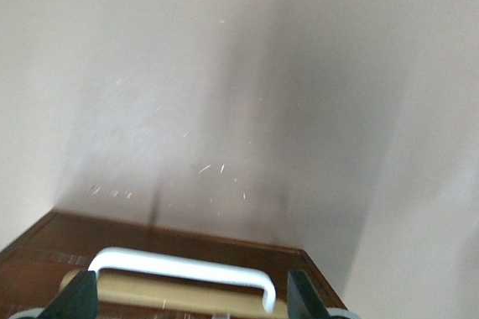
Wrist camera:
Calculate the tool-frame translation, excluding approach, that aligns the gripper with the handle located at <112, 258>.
Shift 7.5 cm to the left and 3.0 cm down.
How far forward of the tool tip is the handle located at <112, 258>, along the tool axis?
About 10.9 cm along the axis.
